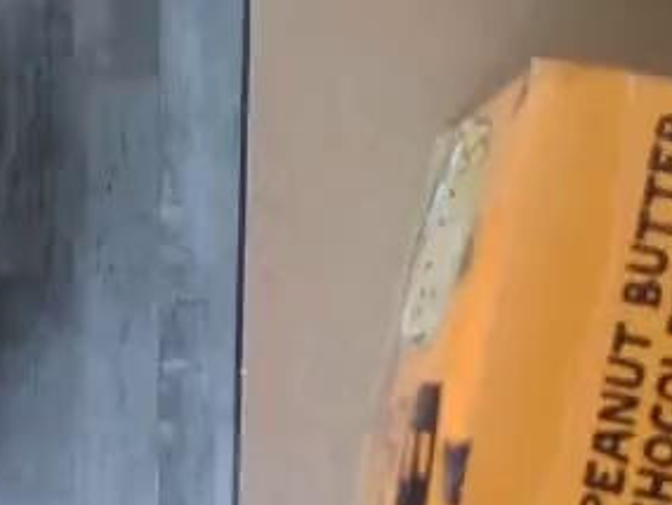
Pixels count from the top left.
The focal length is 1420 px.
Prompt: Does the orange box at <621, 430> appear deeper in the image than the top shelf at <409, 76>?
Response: No

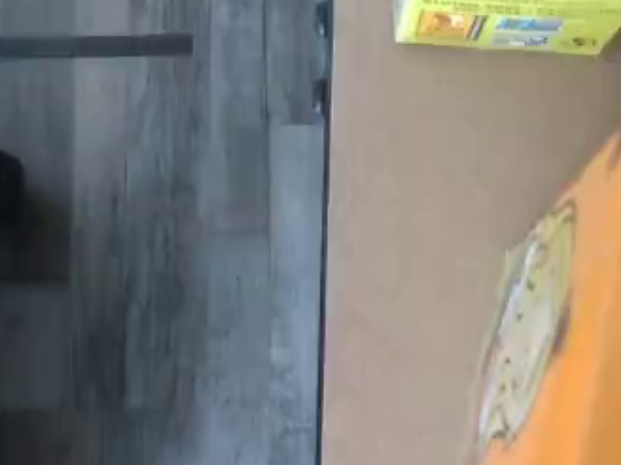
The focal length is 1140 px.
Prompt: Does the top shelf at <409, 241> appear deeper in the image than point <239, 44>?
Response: No

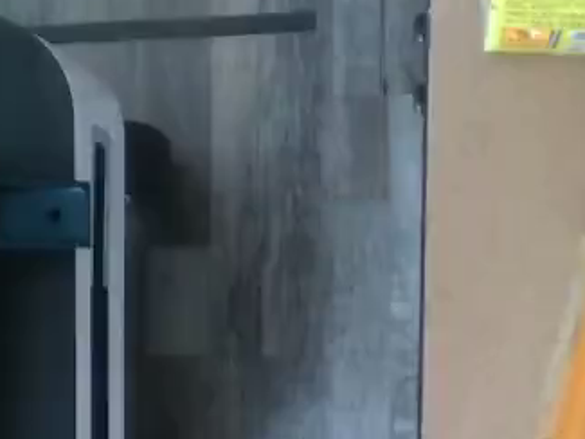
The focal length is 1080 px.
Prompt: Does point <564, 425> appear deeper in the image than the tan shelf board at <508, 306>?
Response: No

